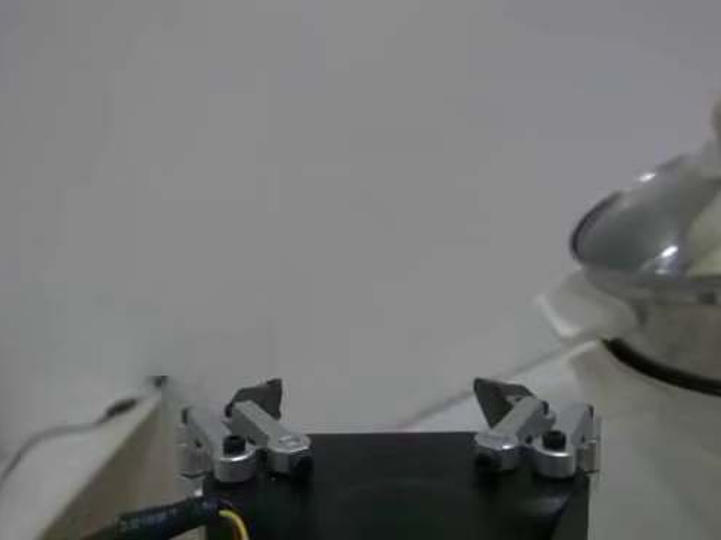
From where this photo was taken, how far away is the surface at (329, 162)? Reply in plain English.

In camera coordinates, the surface at (329, 162) has a depth of 0.609 m.

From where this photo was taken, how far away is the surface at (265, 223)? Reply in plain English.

In camera coordinates, the surface at (265, 223) has a depth of 0.623 m.

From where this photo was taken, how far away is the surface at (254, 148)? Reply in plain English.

In camera coordinates, the surface at (254, 148) has a depth of 0.606 m.

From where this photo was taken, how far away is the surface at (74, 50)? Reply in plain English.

In camera coordinates, the surface at (74, 50) has a depth of 0.583 m.

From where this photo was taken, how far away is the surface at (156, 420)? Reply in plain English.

In camera coordinates, the surface at (156, 420) has a depth of 0.671 m.

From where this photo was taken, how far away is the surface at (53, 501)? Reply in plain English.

In camera coordinates, the surface at (53, 501) has a depth of 0.437 m.

